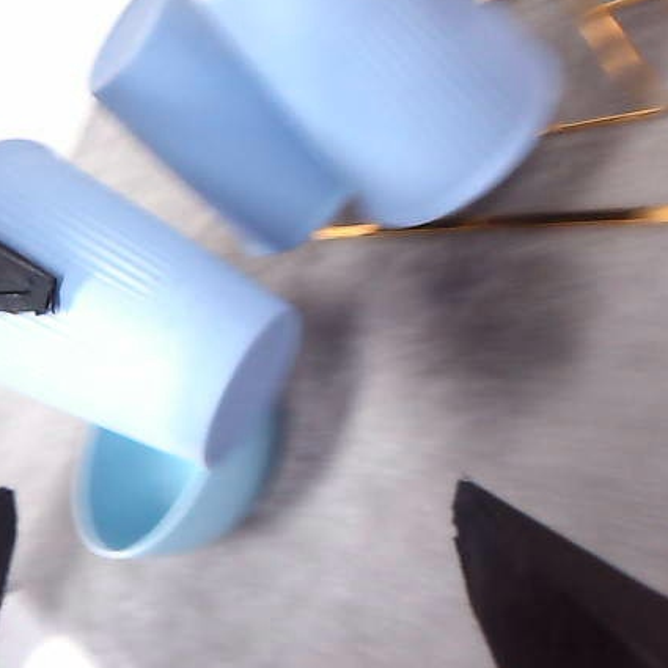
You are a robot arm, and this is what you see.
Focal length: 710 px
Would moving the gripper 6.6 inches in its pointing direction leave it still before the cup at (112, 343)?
no
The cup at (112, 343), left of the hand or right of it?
That's left.
